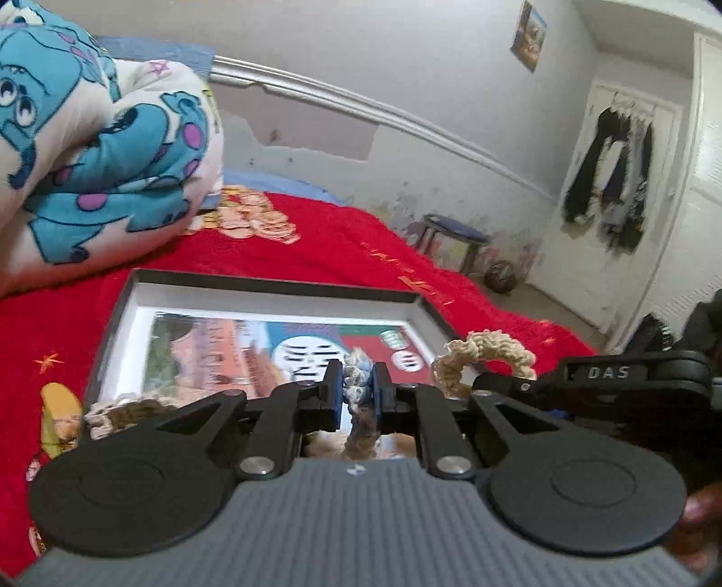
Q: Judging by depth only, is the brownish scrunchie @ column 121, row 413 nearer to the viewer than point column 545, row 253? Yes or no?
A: Yes.
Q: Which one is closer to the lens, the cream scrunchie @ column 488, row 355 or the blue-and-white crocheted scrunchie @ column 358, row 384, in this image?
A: The blue-and-white crocheted scrunchie.
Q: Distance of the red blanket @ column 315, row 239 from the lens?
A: Approx. 57.1cm.
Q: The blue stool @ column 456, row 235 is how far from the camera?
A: Approx. 129.4cm.
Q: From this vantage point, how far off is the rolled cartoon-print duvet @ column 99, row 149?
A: Approx. 26.2cm.
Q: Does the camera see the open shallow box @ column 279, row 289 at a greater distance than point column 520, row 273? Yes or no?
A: No.
